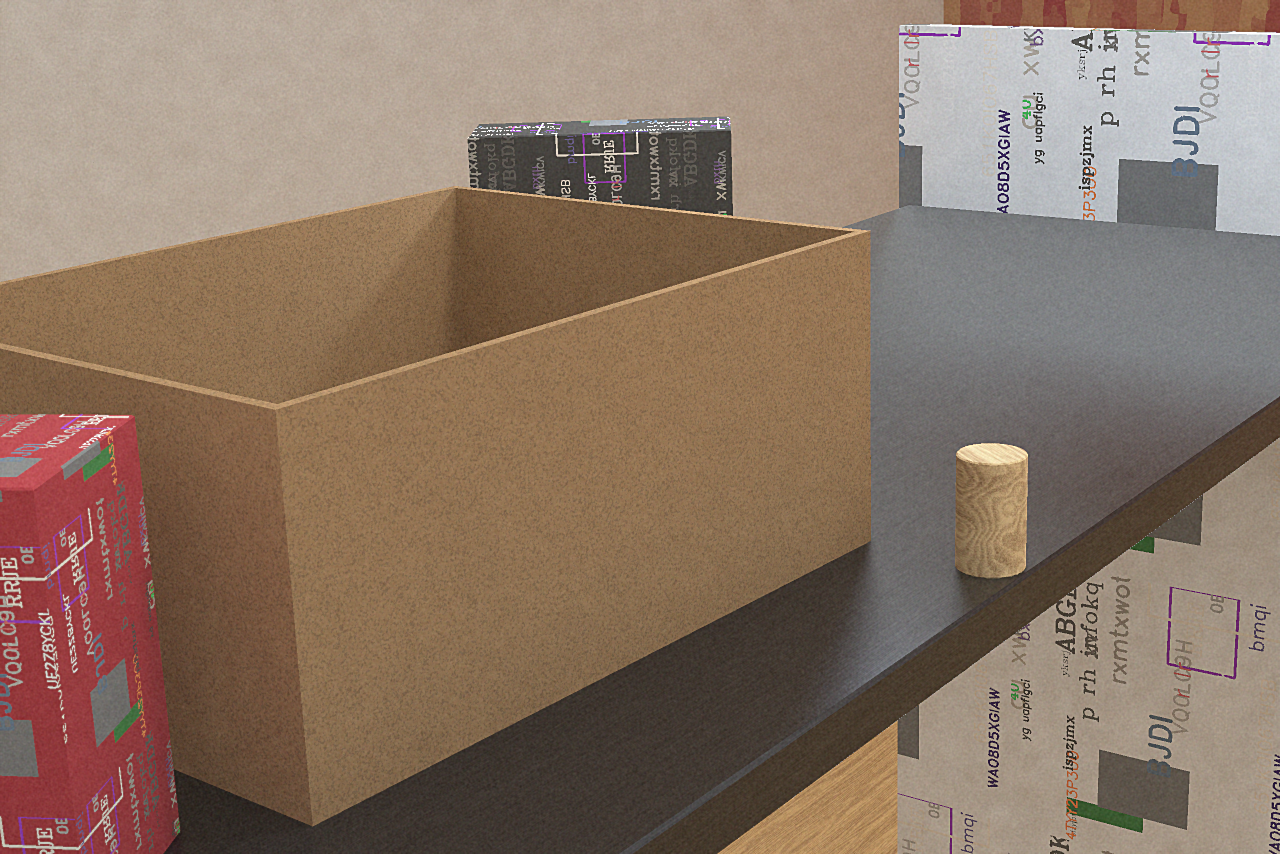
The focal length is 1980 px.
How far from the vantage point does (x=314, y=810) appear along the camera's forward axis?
77.8 centimetres

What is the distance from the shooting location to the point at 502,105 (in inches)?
188.59

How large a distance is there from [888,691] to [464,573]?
213 mm

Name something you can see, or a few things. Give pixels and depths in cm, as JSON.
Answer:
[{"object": "cylinder", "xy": [991, 510], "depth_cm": 100.1}]

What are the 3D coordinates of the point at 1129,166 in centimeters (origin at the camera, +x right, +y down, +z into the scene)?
(46.9, -24.9, 189.9)

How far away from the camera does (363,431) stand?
76.7cm

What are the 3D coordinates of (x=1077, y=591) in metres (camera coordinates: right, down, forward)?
(0.451, 0.170, 2.046)

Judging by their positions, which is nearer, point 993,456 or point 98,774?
point 98,774

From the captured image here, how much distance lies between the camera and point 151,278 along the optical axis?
1.038 metres

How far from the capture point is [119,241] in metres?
4.333

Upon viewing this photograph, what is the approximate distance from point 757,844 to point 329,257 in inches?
62.88

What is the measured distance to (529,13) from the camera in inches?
188.07

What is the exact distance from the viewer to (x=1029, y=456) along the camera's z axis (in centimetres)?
120.8

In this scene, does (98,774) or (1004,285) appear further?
(1004,285)

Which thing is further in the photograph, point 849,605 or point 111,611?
point 849,605

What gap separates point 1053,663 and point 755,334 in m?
1.222

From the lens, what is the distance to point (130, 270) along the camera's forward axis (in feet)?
3.371

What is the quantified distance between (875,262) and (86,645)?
1.183 meters
